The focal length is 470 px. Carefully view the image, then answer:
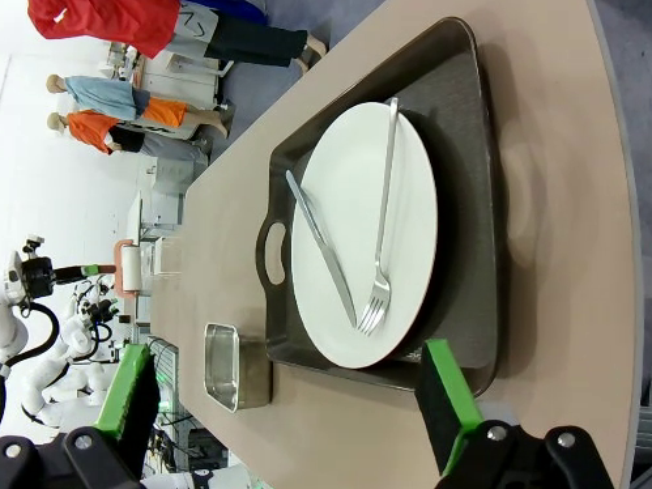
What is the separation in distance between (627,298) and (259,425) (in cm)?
59.1

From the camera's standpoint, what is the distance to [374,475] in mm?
433

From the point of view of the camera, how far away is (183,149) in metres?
4.507

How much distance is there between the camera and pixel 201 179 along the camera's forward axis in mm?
1162

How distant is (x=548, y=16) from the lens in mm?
292

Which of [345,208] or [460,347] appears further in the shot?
[345,208]

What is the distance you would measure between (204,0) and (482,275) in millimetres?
2544

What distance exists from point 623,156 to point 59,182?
4.794 m

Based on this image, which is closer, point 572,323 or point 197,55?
point 572,323

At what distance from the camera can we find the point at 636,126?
991 mm

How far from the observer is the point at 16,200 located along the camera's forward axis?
3.815m

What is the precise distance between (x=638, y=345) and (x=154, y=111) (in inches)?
167.58

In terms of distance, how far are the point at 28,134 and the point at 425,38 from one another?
4670 mm

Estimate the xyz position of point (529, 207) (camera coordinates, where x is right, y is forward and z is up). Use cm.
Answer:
(14.3, 31.0, 2.5)

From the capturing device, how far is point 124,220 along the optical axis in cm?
455.8

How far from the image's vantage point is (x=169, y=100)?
3.963 meters

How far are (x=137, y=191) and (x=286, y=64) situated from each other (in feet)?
8.893

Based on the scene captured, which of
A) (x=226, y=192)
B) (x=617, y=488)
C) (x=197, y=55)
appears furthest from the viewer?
(x=197, y=55)

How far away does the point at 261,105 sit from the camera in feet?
10.872

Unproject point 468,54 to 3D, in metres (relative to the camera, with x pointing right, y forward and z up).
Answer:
(0.121, 0.362, 0.157)

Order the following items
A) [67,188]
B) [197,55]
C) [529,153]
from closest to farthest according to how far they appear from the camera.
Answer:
1. [529,153]
2. [197,55]
3. [67,188]

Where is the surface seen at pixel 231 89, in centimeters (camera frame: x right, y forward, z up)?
(-83.9, 404.6, 139.3)

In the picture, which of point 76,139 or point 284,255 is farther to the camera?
point 76,139
